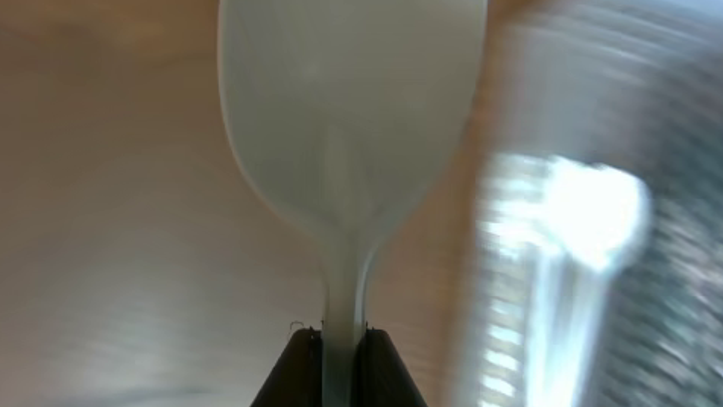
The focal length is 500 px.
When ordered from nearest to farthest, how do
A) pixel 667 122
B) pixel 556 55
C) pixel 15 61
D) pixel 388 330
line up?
pixel 15 61 < pixel 388 330 < pixel 556 55 < pixel 667 122

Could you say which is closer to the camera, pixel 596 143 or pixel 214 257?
pixel 214 257

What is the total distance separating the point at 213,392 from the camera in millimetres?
285

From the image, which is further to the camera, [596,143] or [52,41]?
[596,143]

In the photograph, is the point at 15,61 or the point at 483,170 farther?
the point at 483,170

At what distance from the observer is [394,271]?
12.21 inches

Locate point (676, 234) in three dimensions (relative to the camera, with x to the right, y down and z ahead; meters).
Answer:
(0.226, 0.022, 0.366)

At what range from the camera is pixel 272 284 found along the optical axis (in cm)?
29.0

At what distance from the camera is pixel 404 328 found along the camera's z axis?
31.4cm

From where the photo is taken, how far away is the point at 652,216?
35.9cm

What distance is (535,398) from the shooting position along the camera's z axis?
0.340m

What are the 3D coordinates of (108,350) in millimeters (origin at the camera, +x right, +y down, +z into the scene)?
(-140, 81, 268)

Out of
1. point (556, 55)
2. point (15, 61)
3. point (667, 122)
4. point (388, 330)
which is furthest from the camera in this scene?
point (667, 122)

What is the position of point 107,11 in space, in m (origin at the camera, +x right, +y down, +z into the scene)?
(-0.139, -0.105, 0.257)

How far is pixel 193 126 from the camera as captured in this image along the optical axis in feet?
0.894

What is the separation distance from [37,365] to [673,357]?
0.416m

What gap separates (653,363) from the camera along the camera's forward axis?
0.366 m

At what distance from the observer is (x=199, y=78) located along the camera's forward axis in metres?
0.272

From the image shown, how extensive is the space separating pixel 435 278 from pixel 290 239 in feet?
0.314

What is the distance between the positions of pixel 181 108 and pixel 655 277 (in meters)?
0.339

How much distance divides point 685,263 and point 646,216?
5.0cm

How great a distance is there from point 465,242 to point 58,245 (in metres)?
0.239

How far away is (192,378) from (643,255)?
0.311 metres
